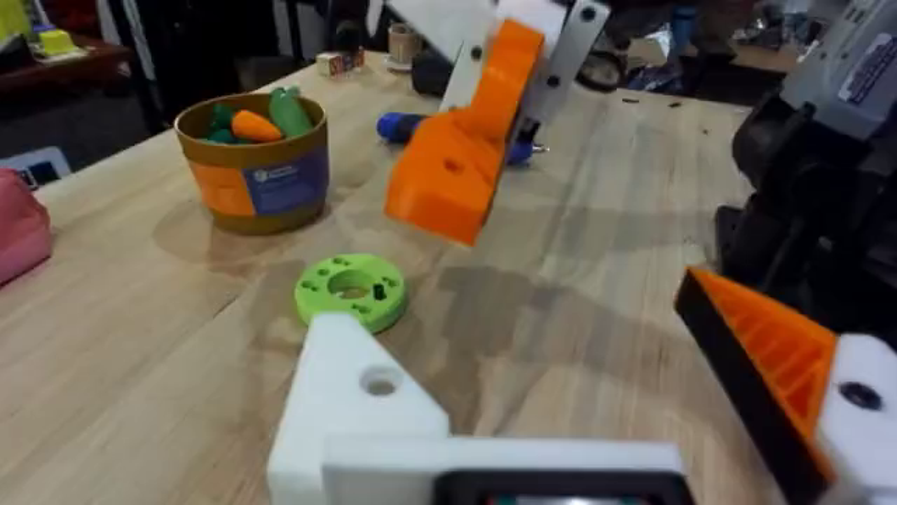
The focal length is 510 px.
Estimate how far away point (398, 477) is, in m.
0.101
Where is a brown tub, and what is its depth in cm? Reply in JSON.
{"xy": [257, 162], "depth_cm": 44.6}
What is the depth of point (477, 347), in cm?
39.2
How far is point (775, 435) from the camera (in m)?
0.124
